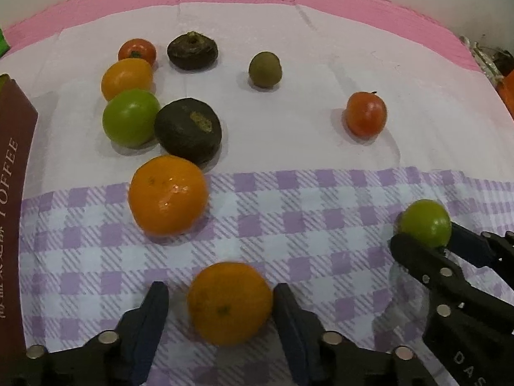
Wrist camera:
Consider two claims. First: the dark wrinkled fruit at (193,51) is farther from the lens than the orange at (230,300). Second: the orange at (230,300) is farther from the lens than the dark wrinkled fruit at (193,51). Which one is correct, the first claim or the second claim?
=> The first claim.
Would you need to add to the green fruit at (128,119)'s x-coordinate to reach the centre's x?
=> Yes.
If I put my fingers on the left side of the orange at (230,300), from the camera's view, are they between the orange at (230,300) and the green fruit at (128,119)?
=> Yes.
